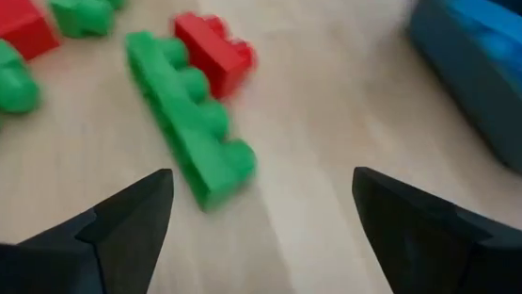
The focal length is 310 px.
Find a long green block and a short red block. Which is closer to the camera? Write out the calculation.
Long green block: at (189, 117), depth ≈ 18.6 cm
Short red block: at (213, 46), depth ≈ 21.4 cm
Compare the depths: 18.6 < 21.4
Closer: long green block
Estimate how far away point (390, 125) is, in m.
0.236
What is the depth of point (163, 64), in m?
0.201
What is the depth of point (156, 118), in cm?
21.2
